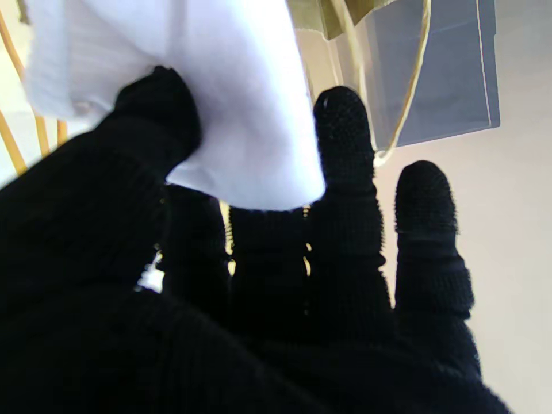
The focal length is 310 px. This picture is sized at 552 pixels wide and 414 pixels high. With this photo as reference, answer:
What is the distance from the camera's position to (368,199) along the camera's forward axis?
0.327 ft

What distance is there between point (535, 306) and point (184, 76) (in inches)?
26.82

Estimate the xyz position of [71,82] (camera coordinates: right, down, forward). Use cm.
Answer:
(-7.2, -4.4, 10.8)

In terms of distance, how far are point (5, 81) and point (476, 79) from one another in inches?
26.61

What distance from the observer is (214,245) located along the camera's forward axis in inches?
4.83

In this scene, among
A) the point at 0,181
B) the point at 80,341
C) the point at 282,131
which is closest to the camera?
the point at 80,341

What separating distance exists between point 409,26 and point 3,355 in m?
0.546

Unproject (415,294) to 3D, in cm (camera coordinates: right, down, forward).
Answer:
(5.0, 3.1, 11.4)

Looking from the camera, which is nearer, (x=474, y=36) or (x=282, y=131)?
(x=282, y=131)

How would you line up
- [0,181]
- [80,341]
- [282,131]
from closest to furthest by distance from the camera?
[80,341] < [282,131] < [0,181]

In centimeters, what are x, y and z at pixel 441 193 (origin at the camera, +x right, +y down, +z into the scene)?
(6.1, -0.5, 11.7)

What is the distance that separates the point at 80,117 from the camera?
0.116 m

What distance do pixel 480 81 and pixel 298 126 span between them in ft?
1.709

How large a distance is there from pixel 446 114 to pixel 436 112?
1.6 centimetres

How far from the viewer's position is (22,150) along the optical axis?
421mm

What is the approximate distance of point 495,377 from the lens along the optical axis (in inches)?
22.33

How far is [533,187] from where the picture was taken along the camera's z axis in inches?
19.91

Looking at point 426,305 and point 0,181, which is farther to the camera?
point 0,181

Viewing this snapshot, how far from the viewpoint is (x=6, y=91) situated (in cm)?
41.4

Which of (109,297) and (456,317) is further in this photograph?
(456,317)

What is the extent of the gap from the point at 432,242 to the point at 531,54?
1.756 feet

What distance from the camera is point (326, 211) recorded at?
9.7 cm

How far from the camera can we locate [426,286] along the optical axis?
0.114m
